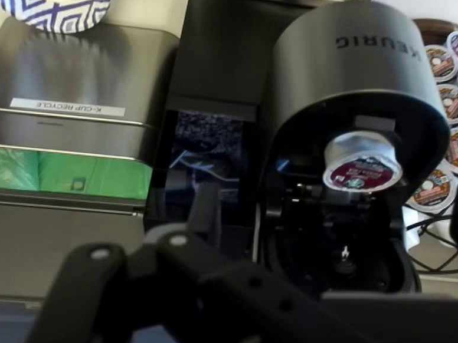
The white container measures 5 cm across.
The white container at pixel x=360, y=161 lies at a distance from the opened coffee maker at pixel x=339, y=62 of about 6 cm.
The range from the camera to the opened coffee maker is 27 cm.
